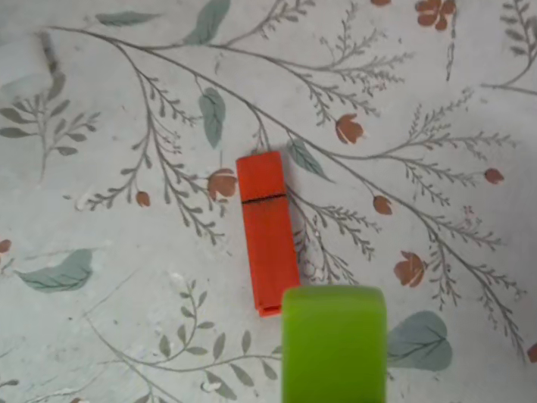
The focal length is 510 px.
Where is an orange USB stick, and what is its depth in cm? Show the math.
Position in the image: (260, 170)
Opposite edges: (258, 155), (280, 311)
Apparent size = sqrt((280 - 258)**2 + (311 - 155)**2) = 158 px
Real size ~ 5.4 cm
Depth = focal length * real size / apparent size = 510 * 5.4 / 158 = 17.4 cm
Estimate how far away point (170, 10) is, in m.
0.217
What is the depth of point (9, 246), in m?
0.194
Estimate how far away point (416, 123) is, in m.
0.204
